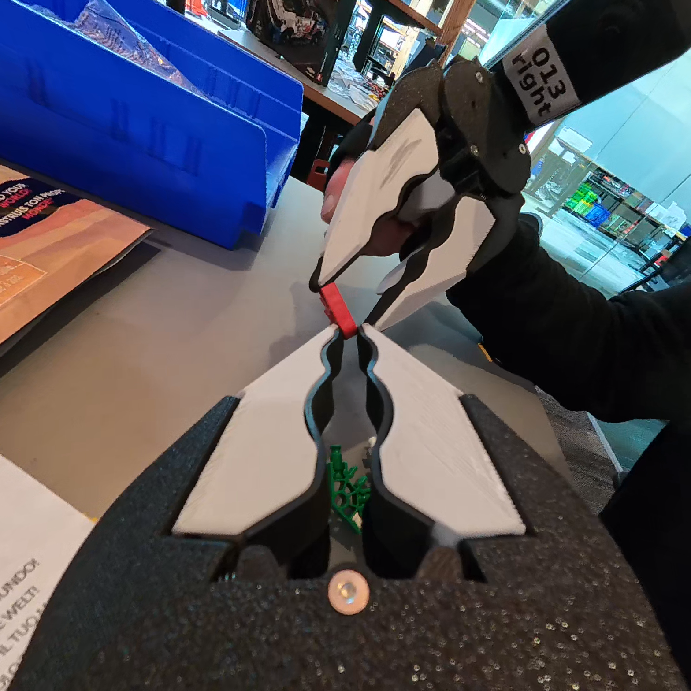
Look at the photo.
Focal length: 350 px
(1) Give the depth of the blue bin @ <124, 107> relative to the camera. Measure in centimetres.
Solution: around 24.2 centimetres
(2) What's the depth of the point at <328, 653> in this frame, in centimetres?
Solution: around 4.3 centimetres
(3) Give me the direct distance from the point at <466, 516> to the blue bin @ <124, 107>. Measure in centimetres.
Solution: around 30.3 centimetres
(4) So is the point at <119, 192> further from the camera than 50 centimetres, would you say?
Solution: no
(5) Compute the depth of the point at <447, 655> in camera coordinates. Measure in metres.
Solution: around 0.042 metres
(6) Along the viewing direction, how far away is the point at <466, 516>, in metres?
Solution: around 0.063 metres
